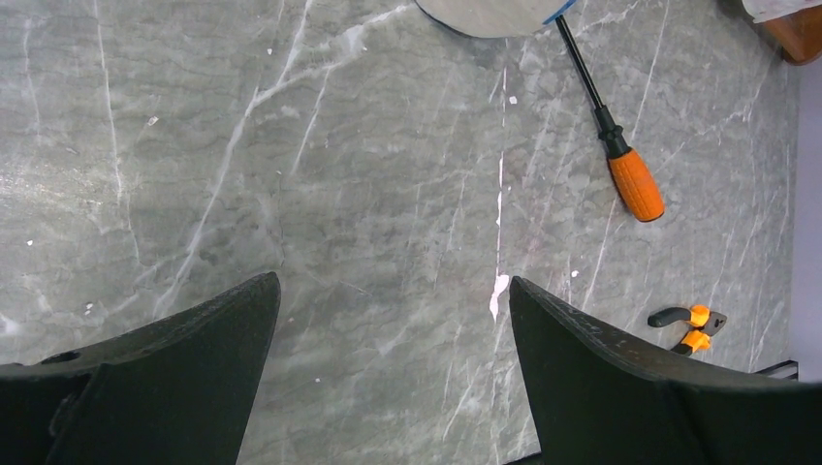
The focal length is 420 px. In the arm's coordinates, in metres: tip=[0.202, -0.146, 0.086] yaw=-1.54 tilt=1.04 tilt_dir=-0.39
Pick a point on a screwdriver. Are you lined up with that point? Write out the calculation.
Screwdriver: at (635, 183)
Going straight down, the gripper lands at: (311, 270)
Offset right in the picture ≈ 0.262 m
Offset up in the picture ≈ 0.066 m
Picture right, in the arm's axes = (cos(yaw), sin(yaw)) = (cos(-1.54), sin(-1.54)) = (0.031, -1.000)
Picture up, in the arm's axes = (-sin(yaw), cos(yaw)) = (1.000, 0.031)
Move = offset right × picture right + offset up × picture up = 0.262 × (0.031, -1.000) + 0.066 × (1.000, 0.031) = (0.074, -0.260) m
Goal = tip + move = (0.202, -0.146) + (0.074, -0.260) = (0.276, -0.406) m
Length of the move = √(0.074² + (-0.260)²) = 0.270 m
Lined up (within 0.02 m)? 0.270 ≥ 0.02, so no
